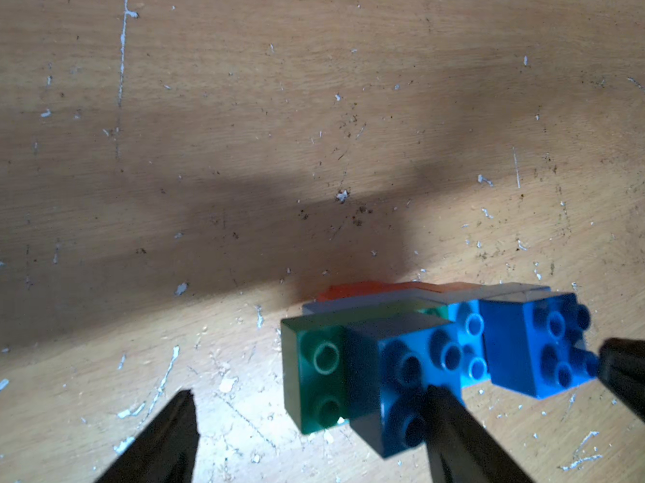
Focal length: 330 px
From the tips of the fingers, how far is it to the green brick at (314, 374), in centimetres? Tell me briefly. Measured from the fingertips, the green brick at (314, 374) is 0.9 cm away.
